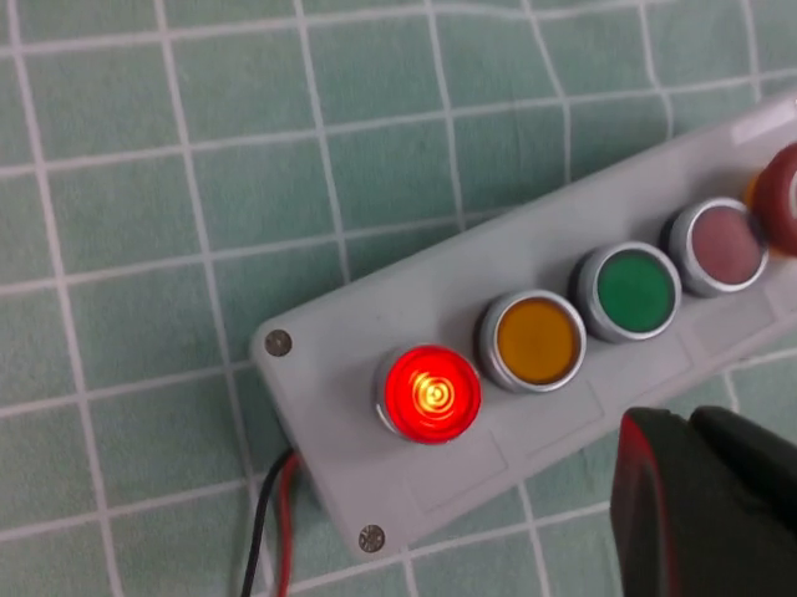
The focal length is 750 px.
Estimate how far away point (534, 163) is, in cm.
28.4
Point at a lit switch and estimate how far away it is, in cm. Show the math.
Pixel: (429, 392)
Edge pixels: (379, 394), (481, 394)
Size in the image = 481 - 379 = 102 px
True size ≈ 2.5 cm
Depth = focal length * true size / size in the image = 750 * 2.5 / 102 = 18.4 cm
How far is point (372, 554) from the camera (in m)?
0.195
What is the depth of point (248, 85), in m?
0.265
